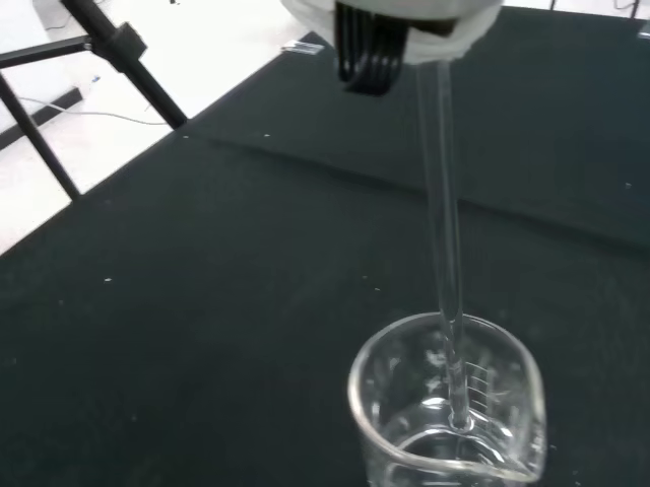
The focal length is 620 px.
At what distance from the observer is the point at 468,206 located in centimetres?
44.8

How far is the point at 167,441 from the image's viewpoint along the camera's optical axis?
1.106 ft

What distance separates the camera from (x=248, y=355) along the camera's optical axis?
373 mm

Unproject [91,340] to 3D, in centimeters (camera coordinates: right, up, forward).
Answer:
(-15.2, -6.2, 40.2)

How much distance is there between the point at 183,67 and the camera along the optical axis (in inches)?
97.95

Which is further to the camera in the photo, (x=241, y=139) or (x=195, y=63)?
(x=195, y=63)

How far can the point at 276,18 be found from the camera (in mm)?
2725

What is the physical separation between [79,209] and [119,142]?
5.364 feet

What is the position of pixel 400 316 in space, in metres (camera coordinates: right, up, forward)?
(0.045, -0.044, 0.380)

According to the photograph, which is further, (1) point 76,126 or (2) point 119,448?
(1) point 76,126

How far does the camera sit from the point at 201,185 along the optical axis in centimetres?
51.8

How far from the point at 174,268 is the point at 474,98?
305mm

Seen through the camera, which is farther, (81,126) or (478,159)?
(81,126)

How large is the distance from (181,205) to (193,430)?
213 millimetres

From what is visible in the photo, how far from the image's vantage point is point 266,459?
1.052 ft

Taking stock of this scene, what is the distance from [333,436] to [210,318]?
12.2 cm

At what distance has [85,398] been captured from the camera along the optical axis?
0.367m

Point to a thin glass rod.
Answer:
(444,245)
